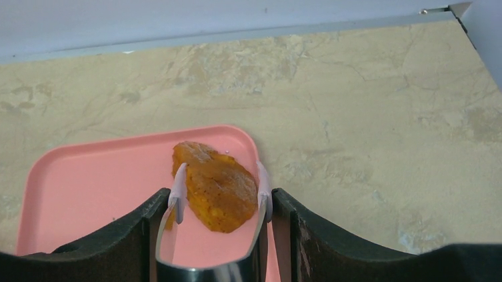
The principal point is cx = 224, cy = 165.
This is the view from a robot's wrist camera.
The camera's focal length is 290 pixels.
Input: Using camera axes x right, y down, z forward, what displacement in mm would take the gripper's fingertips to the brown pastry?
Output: (-2, -1, 99)
